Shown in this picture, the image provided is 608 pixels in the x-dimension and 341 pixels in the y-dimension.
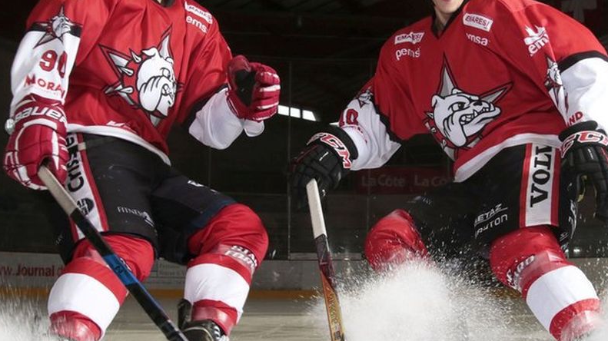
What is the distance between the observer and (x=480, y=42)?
2575 millimetres

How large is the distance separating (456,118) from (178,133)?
1142 cm

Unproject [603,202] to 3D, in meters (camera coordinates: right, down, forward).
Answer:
(0.68, 0.07, 2.16)

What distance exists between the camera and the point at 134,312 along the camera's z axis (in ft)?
25.3

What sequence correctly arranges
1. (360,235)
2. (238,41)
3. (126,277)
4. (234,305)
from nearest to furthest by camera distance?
(126,277)
(234,305)
(360,235)
(238,41)

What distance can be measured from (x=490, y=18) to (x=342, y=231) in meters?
8.15

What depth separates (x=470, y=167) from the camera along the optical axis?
2633mm

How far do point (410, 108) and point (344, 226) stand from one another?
25.8 ft

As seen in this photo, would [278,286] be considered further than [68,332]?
Yes

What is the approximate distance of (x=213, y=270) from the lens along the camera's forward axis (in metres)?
2.55

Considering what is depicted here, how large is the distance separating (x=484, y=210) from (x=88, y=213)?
39.6 inches

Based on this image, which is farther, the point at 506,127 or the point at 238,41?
the point at 238,41

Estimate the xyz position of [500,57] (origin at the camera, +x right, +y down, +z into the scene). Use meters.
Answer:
(0.53, -0.30, 2.56)

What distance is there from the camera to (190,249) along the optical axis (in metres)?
2.68

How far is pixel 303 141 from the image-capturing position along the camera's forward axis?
13.8 meters

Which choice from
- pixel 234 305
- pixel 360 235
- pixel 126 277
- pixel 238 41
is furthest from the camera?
pixel 238 41

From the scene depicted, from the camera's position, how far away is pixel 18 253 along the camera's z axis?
9.80m

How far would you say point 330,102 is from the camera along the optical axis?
12912 mm

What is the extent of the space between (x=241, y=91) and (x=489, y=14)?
717 mm

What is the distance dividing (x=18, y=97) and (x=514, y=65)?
1.27 metres

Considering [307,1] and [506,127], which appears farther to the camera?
[307,1]

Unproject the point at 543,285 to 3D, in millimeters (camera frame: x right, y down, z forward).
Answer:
(553, 266, 2219)

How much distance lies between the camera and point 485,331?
4.17m
